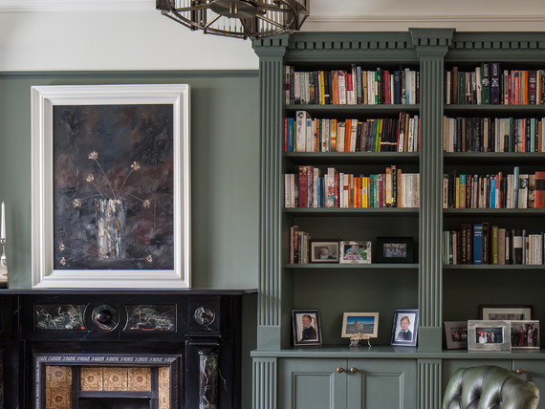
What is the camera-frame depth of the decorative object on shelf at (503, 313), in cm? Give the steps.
Edges: (479, 312), (531, 313)
Actual span parallel to the image plane: about 33.9 cm
Span in pixels = sqrt((531 - 479)^2 + (313 - 312)^2) = 52 px
Focal length: about 630 px
Distance from the camera = focal length * actual span / span in pixels = 630 * 33.9 / 52 = 410.7 cm
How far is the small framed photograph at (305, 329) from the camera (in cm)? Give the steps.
Edges: (307, 309), (307, 345)
Actual span parallel to the image plane: about 22.7 cm
Span in pixels = 345 - 309 = 36 px
Distance from the camera = focal length * actual span / span in pixels = 630 * 22.7 / 36 = 397.2 cm
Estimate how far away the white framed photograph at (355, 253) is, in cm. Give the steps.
Edges: (339, 252), (371, 252)
Actual span parallel to the image plane: about 20.7 cm
Span in pixels = 371 - 339 = 32 px
Distance from the camera = focal length * actual span / span in pixels = 630 * 20.7 / 32 = 407.5 cm
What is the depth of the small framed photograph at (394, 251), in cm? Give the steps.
Edges: (374, 250), (414, 250)
Actual span parallel to the image plane: about 25.4 cm
Span in pixels = 414 - 374 = 40 px
Distance from the camera = focal length * actual span / span in pixels = 630 * 25.4 / 40 = 400.1 cm
